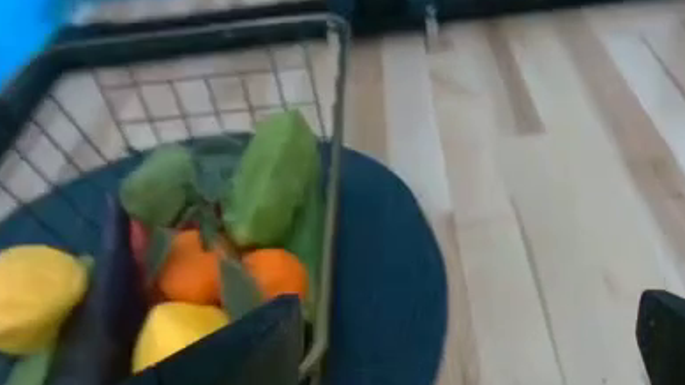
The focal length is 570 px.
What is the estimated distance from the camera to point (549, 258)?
1.210 ft

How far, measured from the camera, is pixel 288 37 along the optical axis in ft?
2.19

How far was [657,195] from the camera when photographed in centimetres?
39.3

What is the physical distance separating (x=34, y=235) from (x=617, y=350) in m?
0.43

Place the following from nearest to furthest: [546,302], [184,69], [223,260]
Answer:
[223,260], [546,302], [184,69]

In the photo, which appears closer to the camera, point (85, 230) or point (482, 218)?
point (482, 218)

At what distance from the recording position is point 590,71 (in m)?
0.53

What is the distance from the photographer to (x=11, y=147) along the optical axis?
0.59 m

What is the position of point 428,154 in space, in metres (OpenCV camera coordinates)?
(0.072, -0.031, 0.473)

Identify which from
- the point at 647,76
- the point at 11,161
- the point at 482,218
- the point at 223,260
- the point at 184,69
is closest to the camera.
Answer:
the point at 223,260

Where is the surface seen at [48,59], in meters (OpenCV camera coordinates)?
(-0.321, -0.146, 0.683)

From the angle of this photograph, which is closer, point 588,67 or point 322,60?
point 588,67

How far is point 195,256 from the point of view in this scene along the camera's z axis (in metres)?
0.32

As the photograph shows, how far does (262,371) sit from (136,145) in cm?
50.7

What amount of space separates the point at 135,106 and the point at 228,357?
576mm

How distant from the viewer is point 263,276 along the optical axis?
0.989ft

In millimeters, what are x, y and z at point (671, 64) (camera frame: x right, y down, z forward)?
(313, -123, 512)

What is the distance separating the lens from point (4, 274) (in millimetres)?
316

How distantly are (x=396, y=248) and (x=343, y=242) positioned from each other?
0.127ft

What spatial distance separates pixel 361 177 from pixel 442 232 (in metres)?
0.09

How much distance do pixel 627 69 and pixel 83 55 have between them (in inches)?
23.11

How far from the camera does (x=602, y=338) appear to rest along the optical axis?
31.7cm
